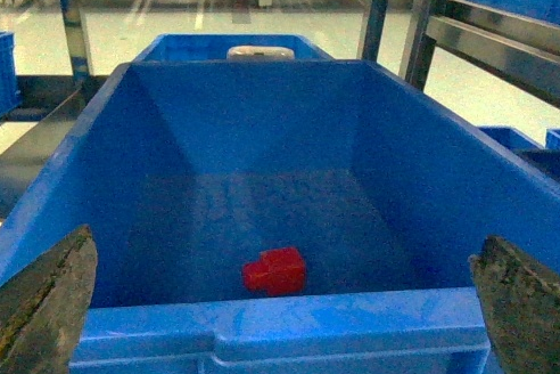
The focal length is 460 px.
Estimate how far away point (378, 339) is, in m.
0.185
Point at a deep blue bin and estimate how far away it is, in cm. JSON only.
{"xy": [195, 165], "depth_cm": 67.1}
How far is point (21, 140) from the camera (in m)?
0.697
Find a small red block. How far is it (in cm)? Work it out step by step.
Location: (276, 274)
Opposite edges: (242, 277), (305, 268)
Apparent size = √((305 - 242)² + (277 - 268)²) = 64 px
Physical size ≈ 6.1 cm
Distance from the camera = focal length · physical size / apparent size = 460 · 6.1 / 64 = 43.8 cm
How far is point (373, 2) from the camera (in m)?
0.993
